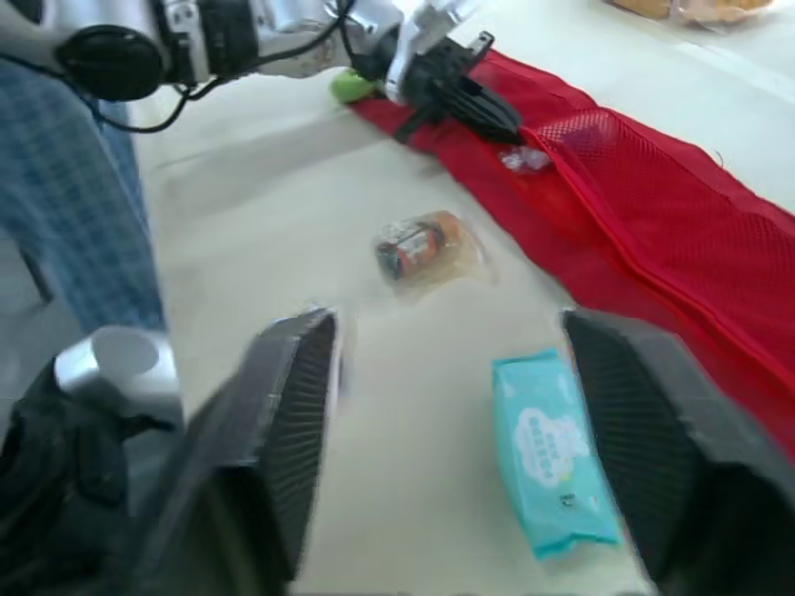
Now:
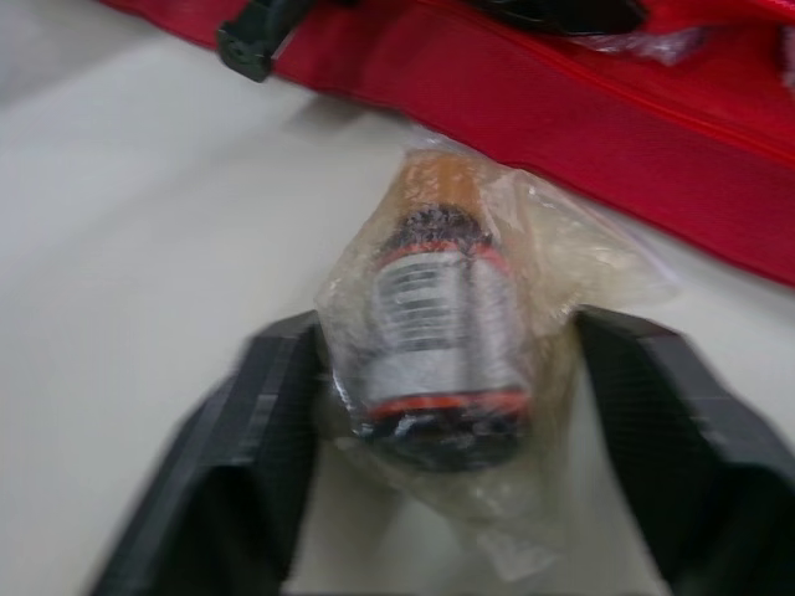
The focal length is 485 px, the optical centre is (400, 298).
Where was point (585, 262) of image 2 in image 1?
[478, 258]
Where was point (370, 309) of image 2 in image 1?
[406, 246]
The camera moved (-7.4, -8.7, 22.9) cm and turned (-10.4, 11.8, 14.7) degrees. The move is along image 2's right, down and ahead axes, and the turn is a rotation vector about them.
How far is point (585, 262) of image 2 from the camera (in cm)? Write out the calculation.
Same point in image 1: (478, 258)
Lens distortion: small
Corrected for the turn = (478, 258) rotated by (10.4, -11.8, -14.7) degrees = (355, 162)
Shift in x = 355 - 585 = -230 px
Pixels from centre = 355 - 400 = -45 px
Depth = (focal length * move right - pixels from centre * move ahead) / shift = (485 * (-7.4) - (-45) * 22.9) / (-230) = (-3589 - (-1030.5)) / (-230) = -2558.5 / (-230) = 11.1 cm
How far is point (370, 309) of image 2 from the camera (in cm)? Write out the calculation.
Same point in image 1: (406, 246)
Lens distortion: small
Corrected for the turn = (406, 246) rotated by (10.4, -11.8, -14.7) degrees = (278, 166)
Shift in y = 166 - 309 = -143 px
Pixels from centre = 166 - 298 = -132 px
Depth = (focal length * move down - pixels from centre * move ahead) / shift = (485 * (-8.7) - (-132) * 22.9) / (-143) = (-4219.5 - (-3022.8)) / (-143) = -1196.7 / (-143) = 8.4 cm
